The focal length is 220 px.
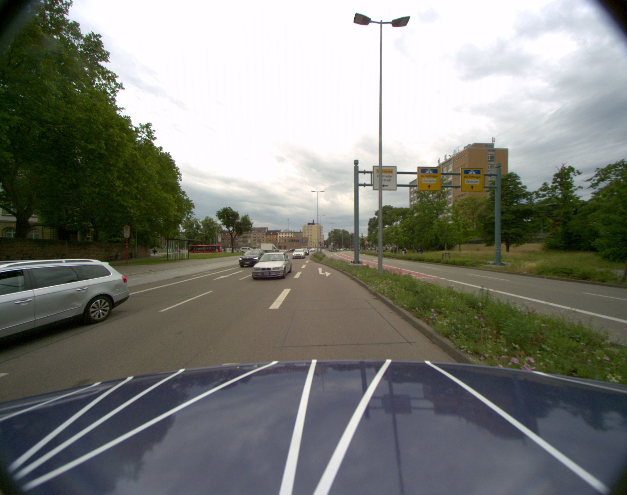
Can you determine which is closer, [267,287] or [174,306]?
[174,306]

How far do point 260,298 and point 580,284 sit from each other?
48.0 ft

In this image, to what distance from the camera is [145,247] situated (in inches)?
1656

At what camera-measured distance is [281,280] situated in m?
11.7

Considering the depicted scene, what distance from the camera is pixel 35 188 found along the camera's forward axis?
1745 cm

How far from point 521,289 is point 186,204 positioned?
133 feet

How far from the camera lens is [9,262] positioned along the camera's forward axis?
14.3 meters

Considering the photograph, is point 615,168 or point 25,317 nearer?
point 25,317

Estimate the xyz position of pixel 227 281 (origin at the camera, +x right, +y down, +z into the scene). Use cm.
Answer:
(-486, 174, 1232)

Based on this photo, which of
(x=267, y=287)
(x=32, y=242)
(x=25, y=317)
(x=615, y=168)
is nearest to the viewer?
(x=25, y=317)

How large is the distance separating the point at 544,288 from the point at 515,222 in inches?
987

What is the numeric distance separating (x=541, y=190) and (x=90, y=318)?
4223 cm

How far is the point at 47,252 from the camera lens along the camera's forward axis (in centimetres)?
1734

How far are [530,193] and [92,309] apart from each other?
40.5m

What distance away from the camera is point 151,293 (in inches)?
367

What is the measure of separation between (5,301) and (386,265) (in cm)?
2165

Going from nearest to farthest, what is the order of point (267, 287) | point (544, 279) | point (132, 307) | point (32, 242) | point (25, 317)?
point (25, 317), point (132, 307), point (267, 287), point (544, 279), point (32, 242)

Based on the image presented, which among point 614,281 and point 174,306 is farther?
point 614,281

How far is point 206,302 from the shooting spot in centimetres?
744

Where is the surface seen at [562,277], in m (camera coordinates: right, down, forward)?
(13.09, 1.44, 11.63)

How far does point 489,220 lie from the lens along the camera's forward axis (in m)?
29.2

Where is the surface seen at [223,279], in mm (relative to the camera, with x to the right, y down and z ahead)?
(-5378, 1754, 13018)

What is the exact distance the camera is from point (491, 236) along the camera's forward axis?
29.2 m
